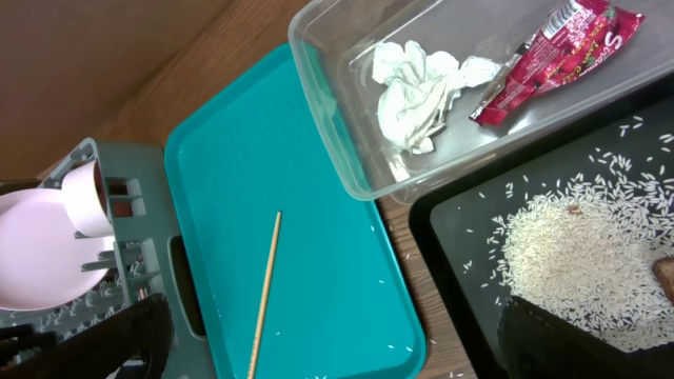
Could you estimate how far the chopstick is from the fingertips of the gripper (centimeters)? Number only.

35.0

What is the white tissue's position relative to the fingertips, in the tool frame (centimeters)?

right 8.7 / up 2.9 / forward 27.6

Gripper vs the red wrapper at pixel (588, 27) in the camera picture: move up or move down to point straight at it?

up

Is the black tray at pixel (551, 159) on the left or right of the gripper as seen in the photo?

right

The red wrapper — how far ahead of the fingertips along the approach axis (centimeters)? Number only.

23.0

